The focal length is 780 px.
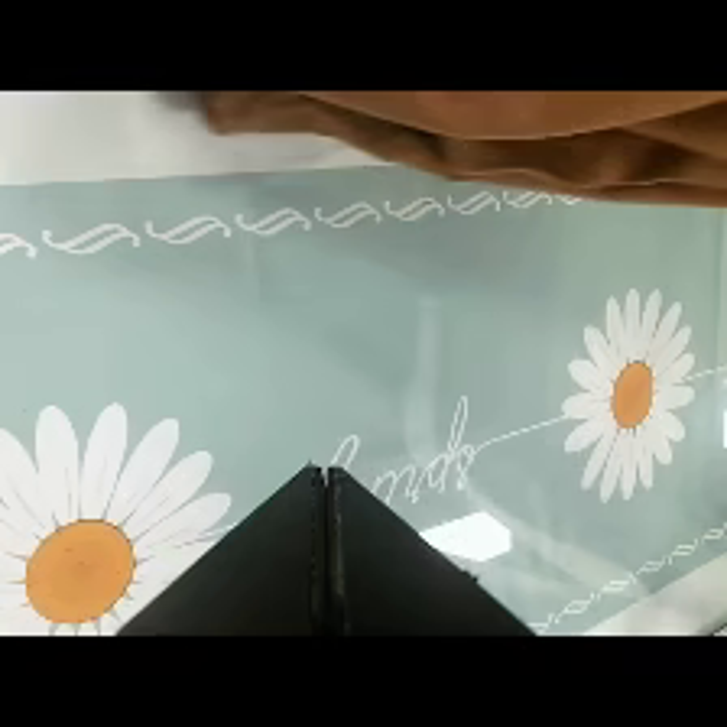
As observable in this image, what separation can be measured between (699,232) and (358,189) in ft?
0.792

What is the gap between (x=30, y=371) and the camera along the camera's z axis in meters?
0.251

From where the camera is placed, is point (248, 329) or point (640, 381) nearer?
point (248, 329)

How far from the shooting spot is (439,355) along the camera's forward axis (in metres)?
0.349

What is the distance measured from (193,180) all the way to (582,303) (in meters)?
0.219

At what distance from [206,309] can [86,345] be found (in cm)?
4.5

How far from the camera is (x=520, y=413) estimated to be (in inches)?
15.13

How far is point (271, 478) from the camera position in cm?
30.8

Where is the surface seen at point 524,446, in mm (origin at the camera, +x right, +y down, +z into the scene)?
(93, 35, 389)

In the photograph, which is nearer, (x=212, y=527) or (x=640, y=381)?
(x=212, y=527)

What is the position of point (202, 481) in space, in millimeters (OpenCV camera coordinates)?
(-51, 40, 291)

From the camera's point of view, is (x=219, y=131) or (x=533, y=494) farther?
(x=533, y=494)

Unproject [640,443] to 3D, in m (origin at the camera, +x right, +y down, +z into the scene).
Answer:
(0.173, 0.038, 0.445)

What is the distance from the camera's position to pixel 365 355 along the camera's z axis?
32.6 cm

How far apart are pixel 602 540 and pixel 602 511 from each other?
17 mm

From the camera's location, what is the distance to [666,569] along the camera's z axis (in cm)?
47.8

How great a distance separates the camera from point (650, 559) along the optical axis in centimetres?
46.7

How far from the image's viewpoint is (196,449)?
11.35 inches

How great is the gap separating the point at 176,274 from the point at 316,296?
0.193 ft

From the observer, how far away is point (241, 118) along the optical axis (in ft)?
0.905

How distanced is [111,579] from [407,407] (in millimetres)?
141
